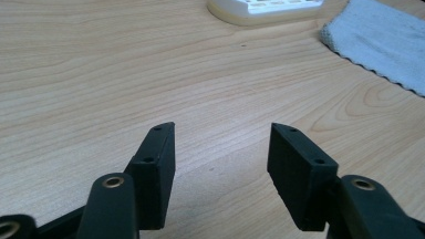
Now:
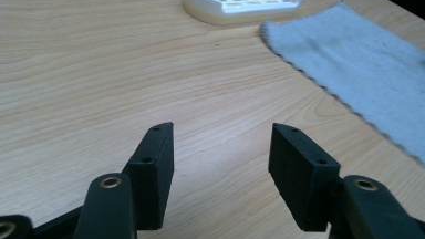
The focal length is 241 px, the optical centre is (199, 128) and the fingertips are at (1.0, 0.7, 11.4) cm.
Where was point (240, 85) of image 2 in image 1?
[269, 85]
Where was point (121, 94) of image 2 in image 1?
[155, 95]
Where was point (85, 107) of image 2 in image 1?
[123, 108]
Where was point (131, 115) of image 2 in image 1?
[166, 115]
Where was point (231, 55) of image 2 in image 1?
[259, 56]
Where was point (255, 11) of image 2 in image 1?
[279, 11]
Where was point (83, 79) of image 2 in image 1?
[119, 80]
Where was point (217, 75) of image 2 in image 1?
[246, 75]
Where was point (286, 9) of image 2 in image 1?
[310, 8]
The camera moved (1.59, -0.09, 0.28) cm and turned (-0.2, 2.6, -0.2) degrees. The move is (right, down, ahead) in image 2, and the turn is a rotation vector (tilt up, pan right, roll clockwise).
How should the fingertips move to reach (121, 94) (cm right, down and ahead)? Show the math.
In image 1: (155, 95)
Lens distortion: small
Corrected for the turn = (155, 95) rotated by (0.2, -2.6, 0.2) degrees = (144, 94)
Parallax in x = 144 - 121 = 23 px
Pixels from centre = 144 - 199 = -55 px
Depth = (focal length * move right - pixels from centre * move ahead) / parallax = (241 * 1.59 - (-55) * 0.28) / 23 = (383.19 - (-15.4)) / 23 = 398.59 / 23 = 17.3 cm
Right of the camera = (x - centre x) * depth / focal length = (121 - 199) * 17.3 / 241 = -5.6 cm
Down from the camera = (y - centre y) * depth / focal length = (94 - 128) * 17.3 / 241 = -2.4 cm
From the fingertips = (right, down, depth) - fingertips = (-5.6, -2.4, 17.3) - (1.0, 0.7, 11.4) = (-6.6, -3.1, 5.9) cm
Would the fingertips close on that exact spot? no
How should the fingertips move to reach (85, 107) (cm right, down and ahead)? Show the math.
In image 1: (123, 108)
Lens distortion: small
Corrected for the turn = (123, 108) rotated by (0.2, -2.6, 0.2) degrees = (111, 107)
Parallax in x = 111 - 85 = 26 px
Pixels from centre = 111 - 199 = -88 px
Depth = (focal length * move right - pixels from centre * move ahead) / parallax = (241 * 1.59 - (-88) * 0.28) / 26 = (383.19 - (-24.64)) / 26 = 407.83 / 26 = 15.7 cm
Right of the camera = (x - centre x) * depth / focal length = (85 - 199) * 15.7 / 241 = -7.4 cm
Down from the camera = (y - centre y) * depth / focal length = (107 - 128) * 15.7 / 241 = -1.4 cm
From the fingertips = (right, down, depth) - fingertips = (-7.4, -1.4, 15.7) - (1.0, 0.7, 11.4) = (-8.4, -2.1, 4.3) cm
Would the fingertips close on that exact spot? no
